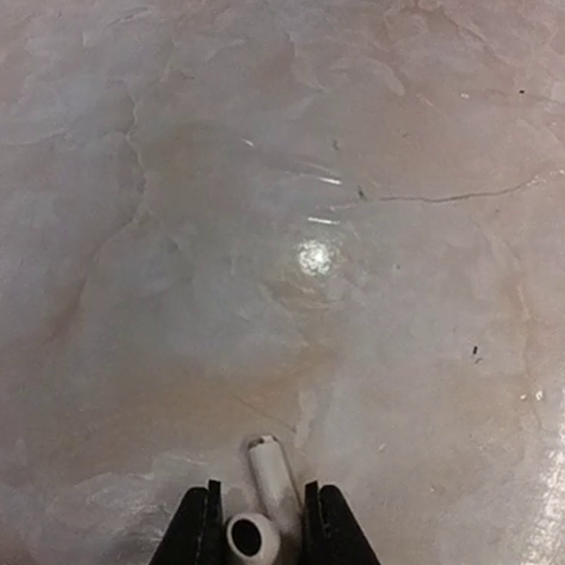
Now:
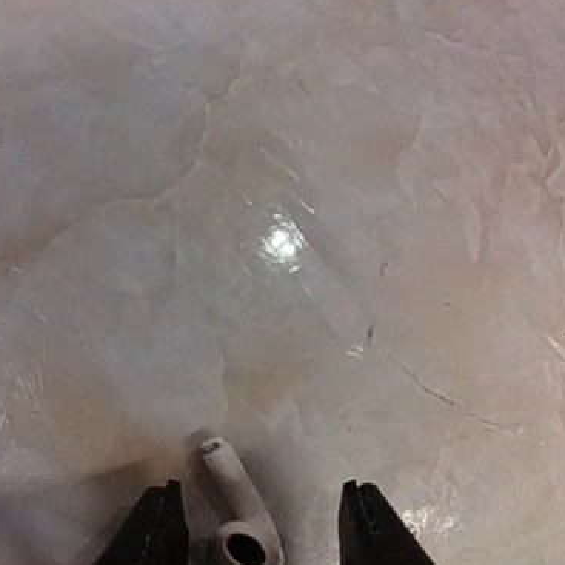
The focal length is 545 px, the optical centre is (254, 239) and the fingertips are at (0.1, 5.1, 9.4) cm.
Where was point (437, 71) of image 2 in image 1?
out of view
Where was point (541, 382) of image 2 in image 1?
[529, 136]
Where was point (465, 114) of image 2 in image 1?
[320, 8]
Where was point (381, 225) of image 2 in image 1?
[311, 120]
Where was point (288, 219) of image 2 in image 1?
[240, 163]
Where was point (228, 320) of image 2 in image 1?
[246, 257]
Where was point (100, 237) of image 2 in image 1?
[113, 271]
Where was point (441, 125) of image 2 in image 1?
[307, 28]
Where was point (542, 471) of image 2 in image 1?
out of view
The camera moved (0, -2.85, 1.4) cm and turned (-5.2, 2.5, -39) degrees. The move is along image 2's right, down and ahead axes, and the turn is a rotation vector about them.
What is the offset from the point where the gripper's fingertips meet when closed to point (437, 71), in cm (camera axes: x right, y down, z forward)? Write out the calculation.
Same point in image 1: out of view, so can't triangulate
Estimated depth ~ 18.0 cm
Right of the camera ~ 6.5 cm
Down from the camera ~ -6.0 cm
Offset = (right, down, depth) - fingertips = (6.5, -6.0, 18.0) - (0.1, 5.1, 9.4) = (6.4, -11.1, 8.6) cm
Between the fingers? no
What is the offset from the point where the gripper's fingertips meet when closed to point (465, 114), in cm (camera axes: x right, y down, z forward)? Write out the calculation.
Same point in image 1: (320, 8)
Lens distortion: noticeable, but triangulation still works here
With the camera's turn undone = (320, 8) rotated by (5.2, -2.5, 39) degrees = (450, 43)
Disparity in y = 43 - 114 = -71 px
Pixels from centre = 43 - 239 = -196 px
Depth = (focal length * move down - pixels from centre * move ahead) / disparity = (545 * (-2.85) - (-196) * 1.4) / (-71) = (-1553.25 - (-274.4)) / (-71) = -1278.85 / (-71) = 18.0 cm
Right of the camera ~ 7.5 cm
Down from the camera ~ -4.4 cm
Offset = (right, down, depth) - fingertips = (7.5, -4.4, 18.0) - (0.1, 5.1, 9.4) = (7.4, -9.5, 8.6) cm
Between the fingers? no
